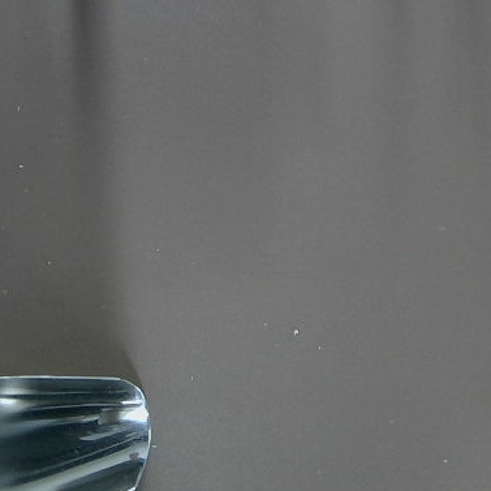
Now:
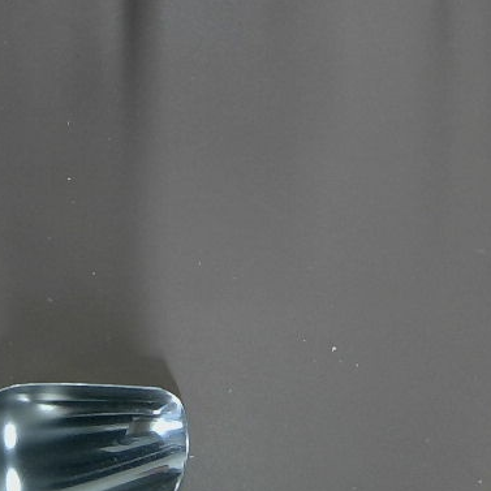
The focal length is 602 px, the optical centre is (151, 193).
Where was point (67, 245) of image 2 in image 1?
[21, 235]
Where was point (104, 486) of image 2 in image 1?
[65, 480]
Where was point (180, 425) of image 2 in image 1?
[146, 414]
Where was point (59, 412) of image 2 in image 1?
[18, 406]
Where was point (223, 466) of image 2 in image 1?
[187, 455]
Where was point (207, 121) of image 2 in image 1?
[162, 103]
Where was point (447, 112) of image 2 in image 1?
[405, 88]
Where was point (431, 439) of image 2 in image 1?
[395, 420]
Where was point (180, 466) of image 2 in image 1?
[143, 457]
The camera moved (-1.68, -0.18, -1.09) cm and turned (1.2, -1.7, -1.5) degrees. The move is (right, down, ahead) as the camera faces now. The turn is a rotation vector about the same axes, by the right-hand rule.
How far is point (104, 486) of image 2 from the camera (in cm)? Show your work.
Match in image 1: (65, 480)
Lens distortion: small
With the camera's turn undone = (65, 480) rotated by (-1.2, 1.7, 1.5) degrees = (75, 492)
Parallax in x = 75 - 104 = -29 px
Pixels from centre = 75 - 151 = -76 px
Depth = (focal length × move right - pixels from centre × move ahead) / parallax = (602 × (-1.68) - (-76) × (-1.09)) / (-29) = (-1011.36 - 82.84) / (-29) = -1094.2 / (-29) = 37.7 cm
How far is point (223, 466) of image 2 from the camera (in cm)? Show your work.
Match in image 1: (187, 455)
Lens distortion: small
With the camera's turn undone = (187, 455) rotated by (-1.2, 1.7, 1.5) degrees = (198, 472)
Parallax in x = 198 - 223 = -25 px
Pixels from centre = 198 - 151 = 47 px
Depth = (focal length × move right - pixels from centre × move ahead) / parallax = (602 × (-1.68) - 47 × (-1.09)) / (-25) = (-1011.36 - (-51.23)) / (-25) = -960.13 / (-25) = 38.4 cm
